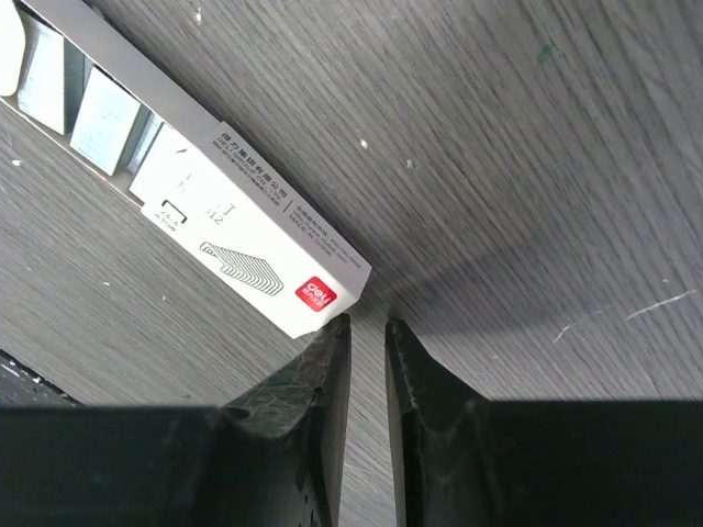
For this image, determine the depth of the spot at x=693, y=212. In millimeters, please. The spot at x=693, y=212 sits about 99 mm away.
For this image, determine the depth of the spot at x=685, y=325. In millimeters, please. The spot at x=685, y=325 sits about 118 mm away.
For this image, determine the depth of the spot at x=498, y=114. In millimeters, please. The spot at x=498, y=114 sits about 98 mm away.
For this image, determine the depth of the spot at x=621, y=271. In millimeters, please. The spot at x=621, y=271 sits about 114 mm away.
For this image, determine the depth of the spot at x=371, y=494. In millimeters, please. The spot at x=371, y=494 sits about 235 mm away.
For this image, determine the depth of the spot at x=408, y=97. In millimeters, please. The spot at x=408, y=97 sits about 102 mm away.
